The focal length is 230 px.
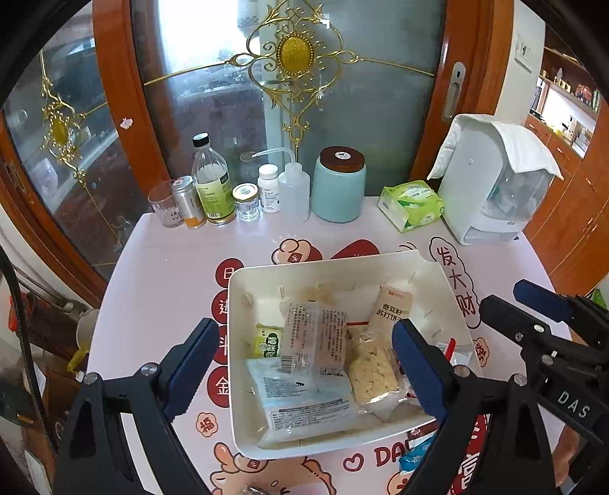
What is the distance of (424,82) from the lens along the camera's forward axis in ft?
1.126

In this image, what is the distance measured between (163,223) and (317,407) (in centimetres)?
49.0

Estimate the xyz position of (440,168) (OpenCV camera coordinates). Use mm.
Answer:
(313, -205, 440)

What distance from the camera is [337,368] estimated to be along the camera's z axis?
258 mm

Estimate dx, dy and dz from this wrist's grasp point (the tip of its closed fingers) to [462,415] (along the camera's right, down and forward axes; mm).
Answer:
(48, 12, -85)

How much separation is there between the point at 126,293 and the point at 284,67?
0.536 meters

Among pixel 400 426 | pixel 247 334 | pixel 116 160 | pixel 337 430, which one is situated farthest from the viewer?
pixel 116 160

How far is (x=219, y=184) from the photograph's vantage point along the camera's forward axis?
1.343 ft

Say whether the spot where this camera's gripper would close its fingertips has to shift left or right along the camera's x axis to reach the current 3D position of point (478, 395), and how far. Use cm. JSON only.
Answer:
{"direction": "right", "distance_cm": 5.9}

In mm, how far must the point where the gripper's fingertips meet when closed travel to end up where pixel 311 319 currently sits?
163

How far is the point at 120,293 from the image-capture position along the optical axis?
37.7 cm

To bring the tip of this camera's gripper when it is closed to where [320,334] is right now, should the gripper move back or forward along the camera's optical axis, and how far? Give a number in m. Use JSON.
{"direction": "forward", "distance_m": 0.147}

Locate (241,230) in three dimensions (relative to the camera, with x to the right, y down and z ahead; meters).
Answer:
(-0.128, -0.058, 0.479)

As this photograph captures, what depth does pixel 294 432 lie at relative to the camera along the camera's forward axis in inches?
8.57

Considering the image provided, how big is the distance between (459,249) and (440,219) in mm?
95

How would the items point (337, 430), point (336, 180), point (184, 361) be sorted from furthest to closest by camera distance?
1. point (336, 180)
2. point (337, 430)
3. point (184, 361)

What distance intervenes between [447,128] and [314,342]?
537mm

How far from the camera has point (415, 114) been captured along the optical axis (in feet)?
1.351

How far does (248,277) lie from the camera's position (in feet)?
1.071

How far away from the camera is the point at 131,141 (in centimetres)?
35.8

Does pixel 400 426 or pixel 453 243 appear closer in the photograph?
pixel 400 426

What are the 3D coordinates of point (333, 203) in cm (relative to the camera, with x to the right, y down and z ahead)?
(6.1, -10.7, 45.1)

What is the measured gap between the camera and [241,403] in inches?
9.06

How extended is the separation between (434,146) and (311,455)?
64.9 centimetres

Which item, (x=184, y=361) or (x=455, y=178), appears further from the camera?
(x=455, y=178)

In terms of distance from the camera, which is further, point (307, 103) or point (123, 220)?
point (123, 220)

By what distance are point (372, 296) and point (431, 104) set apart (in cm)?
43.3
